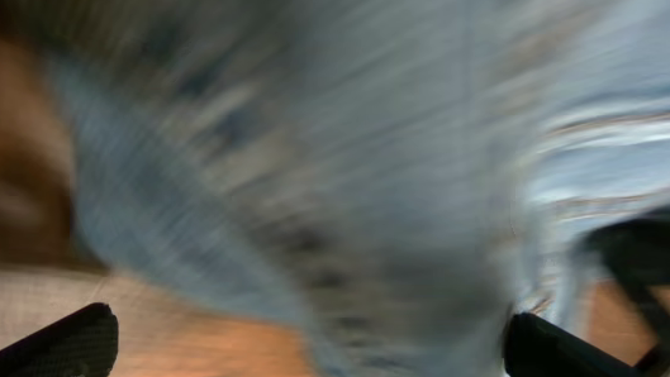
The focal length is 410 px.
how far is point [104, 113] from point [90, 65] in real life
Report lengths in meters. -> 0.010 m
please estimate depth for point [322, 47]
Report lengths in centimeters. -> 9.1 cm
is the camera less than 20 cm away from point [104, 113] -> Yes
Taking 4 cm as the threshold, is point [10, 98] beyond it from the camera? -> Yes
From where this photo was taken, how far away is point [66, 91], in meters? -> 0.073 m
